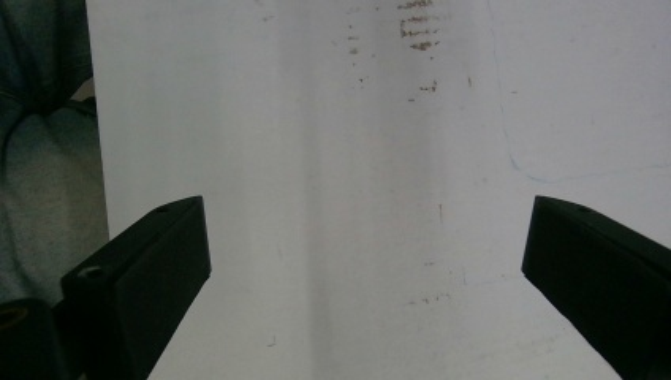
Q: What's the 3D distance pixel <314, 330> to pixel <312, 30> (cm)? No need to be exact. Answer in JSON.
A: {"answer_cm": 22}
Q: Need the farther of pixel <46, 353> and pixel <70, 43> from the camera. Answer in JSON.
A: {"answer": "pixel <70, 43>"}
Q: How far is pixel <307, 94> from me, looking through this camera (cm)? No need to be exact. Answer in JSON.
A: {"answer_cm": 25}
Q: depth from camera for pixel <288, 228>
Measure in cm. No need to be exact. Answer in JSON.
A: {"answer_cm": 25}
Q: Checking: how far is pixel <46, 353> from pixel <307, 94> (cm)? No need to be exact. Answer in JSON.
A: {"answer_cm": 23}
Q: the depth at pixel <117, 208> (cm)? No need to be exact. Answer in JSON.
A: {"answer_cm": 24}
